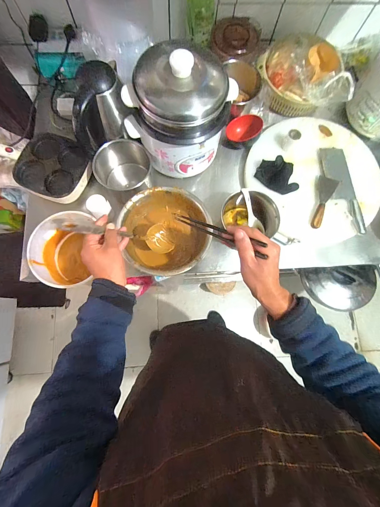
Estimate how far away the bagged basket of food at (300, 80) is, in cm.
72.0
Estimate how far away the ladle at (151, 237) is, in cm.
49.0
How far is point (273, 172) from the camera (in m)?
0.66
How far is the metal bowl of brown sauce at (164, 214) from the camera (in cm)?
62.2
